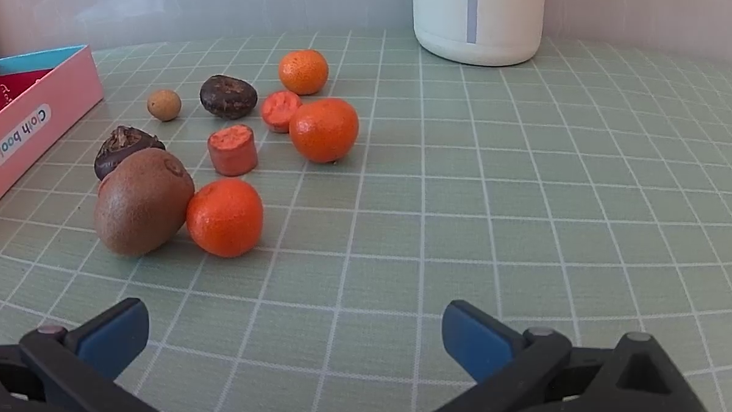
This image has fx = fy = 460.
Which half of the frame is the better place to drop a tool that must not touch the dark wrinkled fruit @ x=228, y=97, right or left?
Answer:
right
Towing the kiwi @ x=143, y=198 and the dark wrinkled fruit @ x=228, y=97 away from the lens together, is the kiwi the trailing one?
Answer:
yes
Cropping away the lower part of the picture bit by bit, which of the kiwi or the dark wrinkled fruit @ x=228, y=97 is the last to remain?
Answer:
the dark wrinkled fruit
